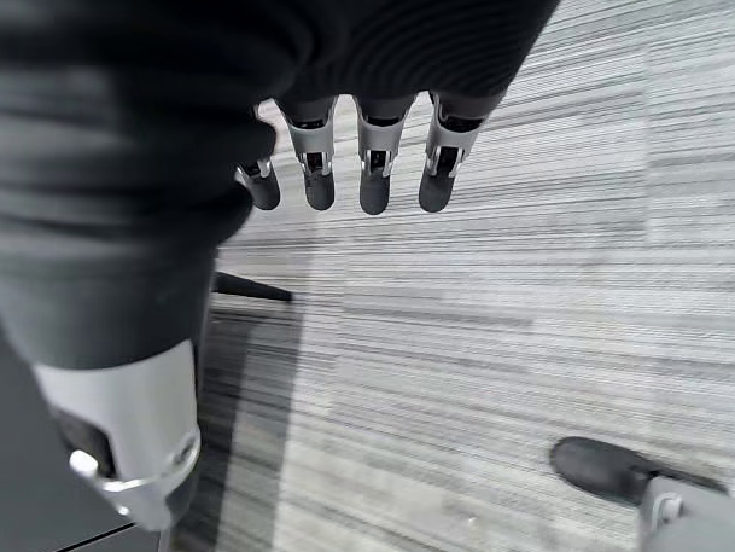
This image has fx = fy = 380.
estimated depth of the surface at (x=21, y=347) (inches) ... 2.3
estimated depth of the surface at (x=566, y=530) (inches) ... 19.9
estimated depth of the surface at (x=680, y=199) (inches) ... 20.8
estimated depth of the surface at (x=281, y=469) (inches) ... 28.0
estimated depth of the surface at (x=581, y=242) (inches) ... 22.4
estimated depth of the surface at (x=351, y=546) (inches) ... 24.2
